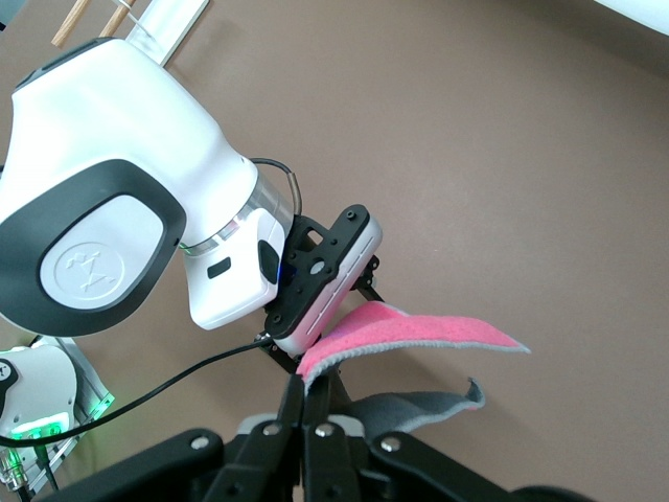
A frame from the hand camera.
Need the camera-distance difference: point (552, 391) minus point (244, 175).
7.9 in

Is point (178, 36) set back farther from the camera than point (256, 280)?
Yes

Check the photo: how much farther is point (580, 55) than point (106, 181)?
12.9 in

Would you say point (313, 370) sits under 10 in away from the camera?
Yes

